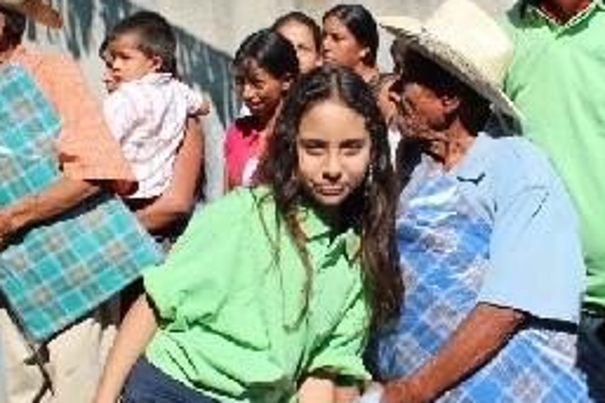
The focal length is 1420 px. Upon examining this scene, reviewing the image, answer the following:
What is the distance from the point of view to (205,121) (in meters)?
5.99

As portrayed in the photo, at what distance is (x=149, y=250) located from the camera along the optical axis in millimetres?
4051

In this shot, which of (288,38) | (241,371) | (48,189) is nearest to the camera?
(241,371)

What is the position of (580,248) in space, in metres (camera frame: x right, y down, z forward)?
(0.63, 0.11, 3.18)

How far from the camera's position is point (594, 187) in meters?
3.29

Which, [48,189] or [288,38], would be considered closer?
[48,189]

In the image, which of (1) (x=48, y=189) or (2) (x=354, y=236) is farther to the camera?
(1) (x=48, y=189)

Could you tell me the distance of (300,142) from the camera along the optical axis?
10.0 ft

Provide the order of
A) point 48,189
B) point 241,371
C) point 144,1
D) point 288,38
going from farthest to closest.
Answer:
point 144,1 → point 288,38 → point 48,189 → point 241,371

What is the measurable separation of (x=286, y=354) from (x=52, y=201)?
120 centimetres

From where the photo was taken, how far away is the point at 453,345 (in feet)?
10.2

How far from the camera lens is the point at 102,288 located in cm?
403

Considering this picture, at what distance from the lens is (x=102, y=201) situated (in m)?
4.05

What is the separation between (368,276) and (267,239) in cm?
24

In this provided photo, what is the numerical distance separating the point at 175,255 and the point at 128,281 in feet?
3.49

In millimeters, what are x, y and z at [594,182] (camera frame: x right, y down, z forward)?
(685, -44, 3292)

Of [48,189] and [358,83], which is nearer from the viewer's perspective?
[358,83]

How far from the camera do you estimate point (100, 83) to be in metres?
5.70

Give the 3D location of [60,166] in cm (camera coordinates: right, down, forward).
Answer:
(-67, -10, 398)

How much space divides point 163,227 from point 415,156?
1273mm

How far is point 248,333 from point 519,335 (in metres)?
0.62

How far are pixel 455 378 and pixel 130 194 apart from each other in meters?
1.56

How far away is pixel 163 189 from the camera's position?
442 cm
